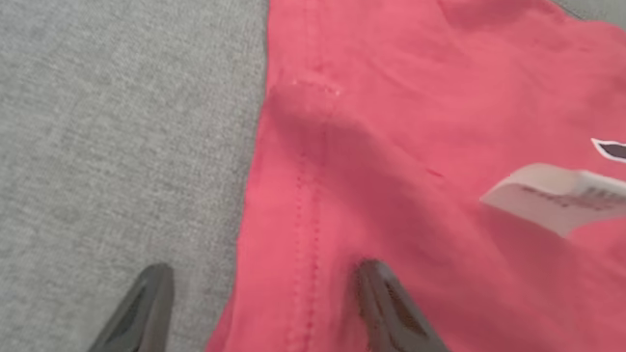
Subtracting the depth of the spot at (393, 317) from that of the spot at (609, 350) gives 3.4 centimeters.
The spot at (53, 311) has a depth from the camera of 8.0 centimeters.
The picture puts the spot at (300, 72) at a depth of 14.2 centimeters.
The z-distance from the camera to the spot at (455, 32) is 20.6 centimeters.
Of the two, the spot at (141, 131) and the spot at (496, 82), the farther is the spot at (496, 82).
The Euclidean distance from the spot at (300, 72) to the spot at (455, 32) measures 9.2 centimeters.
